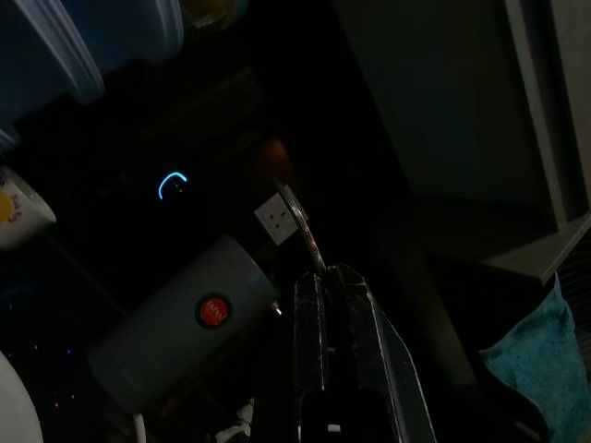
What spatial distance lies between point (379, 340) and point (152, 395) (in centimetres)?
48.2

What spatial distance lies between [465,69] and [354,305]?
439 millimetres

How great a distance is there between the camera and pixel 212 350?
50.1 centimetres

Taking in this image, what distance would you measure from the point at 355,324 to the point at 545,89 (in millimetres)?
424

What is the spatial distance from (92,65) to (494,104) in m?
0.422

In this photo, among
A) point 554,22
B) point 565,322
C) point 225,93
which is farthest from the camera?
point 225,93

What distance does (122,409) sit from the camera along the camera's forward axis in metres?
0.457

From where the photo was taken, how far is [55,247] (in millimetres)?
512

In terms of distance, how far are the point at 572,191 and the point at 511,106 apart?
128 millimetres

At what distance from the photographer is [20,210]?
39.9 centimetres

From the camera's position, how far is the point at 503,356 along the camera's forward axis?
43.8 centimetres

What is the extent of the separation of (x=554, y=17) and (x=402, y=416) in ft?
1.409

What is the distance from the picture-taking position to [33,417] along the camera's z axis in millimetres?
208

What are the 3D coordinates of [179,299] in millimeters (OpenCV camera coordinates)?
(-152, 100, 482)

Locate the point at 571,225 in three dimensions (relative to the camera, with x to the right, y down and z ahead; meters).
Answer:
(0.330, 0.004, 0.446)

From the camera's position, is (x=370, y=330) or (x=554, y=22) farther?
(x=554, y=22)

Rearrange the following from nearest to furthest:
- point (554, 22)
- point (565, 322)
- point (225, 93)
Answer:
1. point (554, 22)
2. point (565, 322)
3. point (225, 93)

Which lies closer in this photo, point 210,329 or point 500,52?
point 500,52

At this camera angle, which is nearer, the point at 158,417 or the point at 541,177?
the point at 541,177

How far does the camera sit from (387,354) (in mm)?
73

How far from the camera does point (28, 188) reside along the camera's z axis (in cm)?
44.4

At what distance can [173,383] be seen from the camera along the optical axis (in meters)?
0.486

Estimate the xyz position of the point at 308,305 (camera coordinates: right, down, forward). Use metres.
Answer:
(0.003, 0.019, 0.087)
